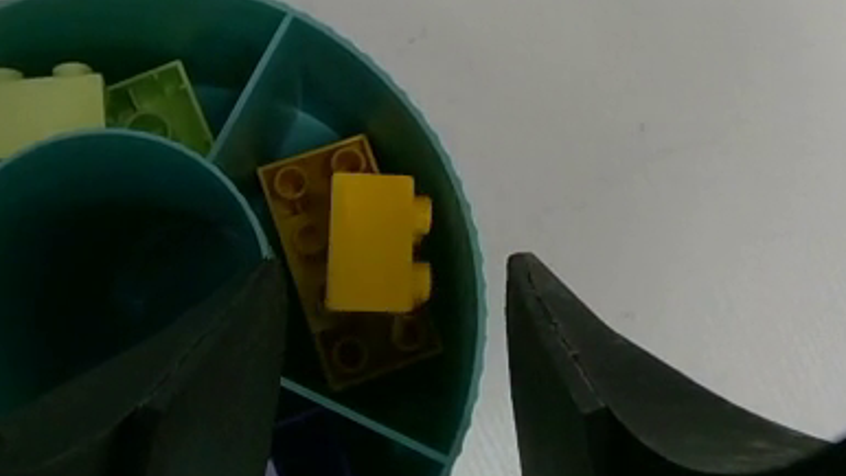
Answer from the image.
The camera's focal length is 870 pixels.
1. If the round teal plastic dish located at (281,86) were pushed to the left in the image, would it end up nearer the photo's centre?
no
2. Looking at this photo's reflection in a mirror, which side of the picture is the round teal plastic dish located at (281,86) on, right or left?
right
